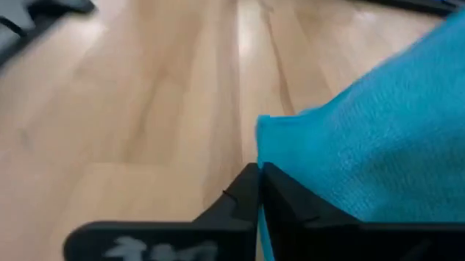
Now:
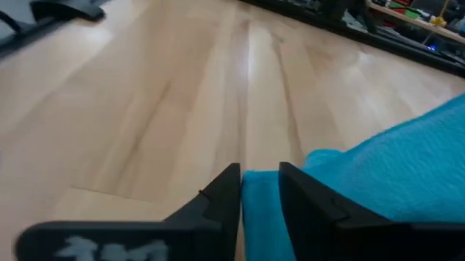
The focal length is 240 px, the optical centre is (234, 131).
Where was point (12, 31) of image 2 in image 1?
[13, 33]
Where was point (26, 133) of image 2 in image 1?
[44, 122]
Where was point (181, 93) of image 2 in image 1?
[176, 72]
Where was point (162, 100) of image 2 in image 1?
[159, 81]
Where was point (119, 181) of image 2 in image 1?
[129, 154]
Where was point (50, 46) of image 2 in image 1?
[50, 44]
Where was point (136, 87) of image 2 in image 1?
[134, 71]
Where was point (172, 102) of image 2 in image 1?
[168, 82]
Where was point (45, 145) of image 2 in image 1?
[62, 130]
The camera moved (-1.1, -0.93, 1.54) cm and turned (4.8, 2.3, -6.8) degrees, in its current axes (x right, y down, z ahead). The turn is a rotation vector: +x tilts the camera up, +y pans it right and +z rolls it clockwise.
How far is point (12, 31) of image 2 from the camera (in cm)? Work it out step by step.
In image 1: (13, 33)
Lens distortion: small
Without the rotation = (13, 33) rotated by (-4.8, -2.3, 6.8) degrees = (15, 27)
Parallax in y = 27 − 31 = -4 px, too small to triangulate
Depth ≈ 19.6 cm
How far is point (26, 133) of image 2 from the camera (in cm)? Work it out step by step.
In image 1: (44, 122)
Lens distortion: small
Without the rotation = (44, 122) rotated by (-4.8, -2.3, 6.8) degrees = (30, 118)
Parallax in y = 118 − 133 = -15 px
Pixels from centre = 118 − 131 = -13 px
Depth = (focal length × move down − pixels from centre × move ahead) / parallax = (240 × (-0.93) − (-13) × 1.54) / (-15) = (-223.2 − (-20.02)) / (-15) = -203.18 / (-15) = 13.5 cm
